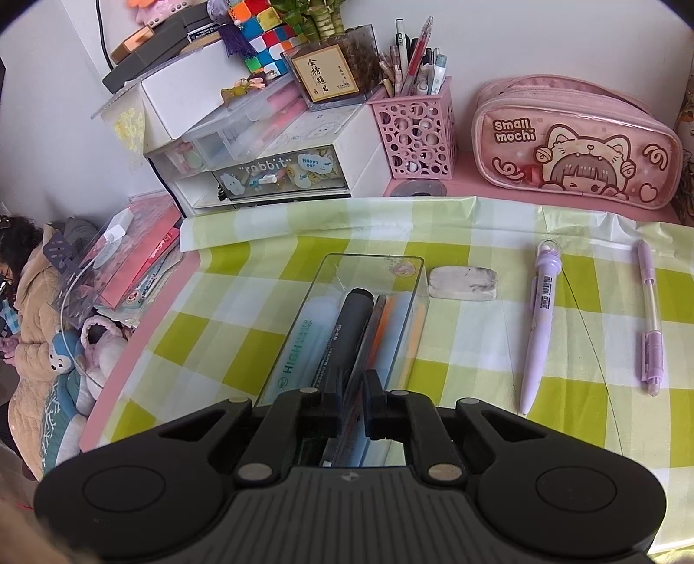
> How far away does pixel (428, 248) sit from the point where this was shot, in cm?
About 26.4 cm
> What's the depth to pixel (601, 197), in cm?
About 22.8 cm
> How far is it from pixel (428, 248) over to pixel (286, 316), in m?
About 0.132 m
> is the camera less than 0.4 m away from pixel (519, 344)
Yes
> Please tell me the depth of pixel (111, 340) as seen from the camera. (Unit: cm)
About 53.9 cm
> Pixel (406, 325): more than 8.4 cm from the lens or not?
Yes
